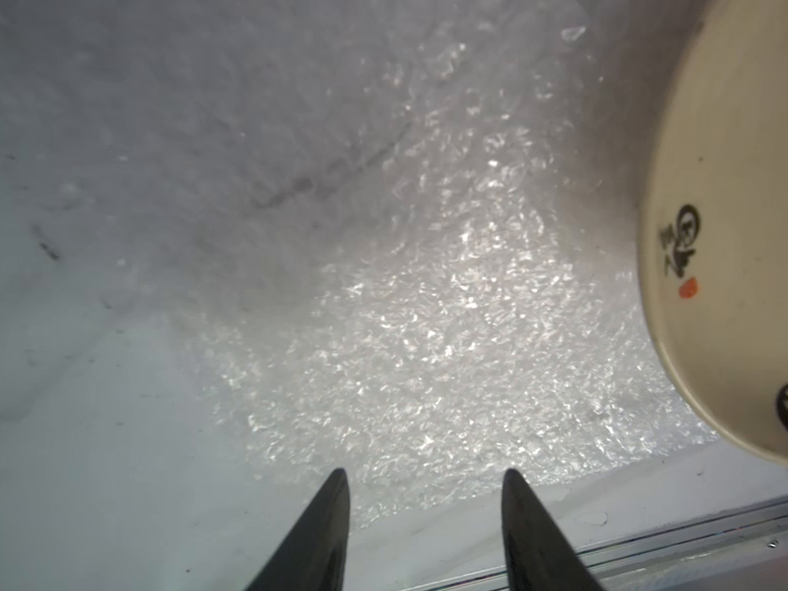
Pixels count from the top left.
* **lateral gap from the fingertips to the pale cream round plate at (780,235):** right 0.108m
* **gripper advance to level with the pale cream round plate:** 0.039m
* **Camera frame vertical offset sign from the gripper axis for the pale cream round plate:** up
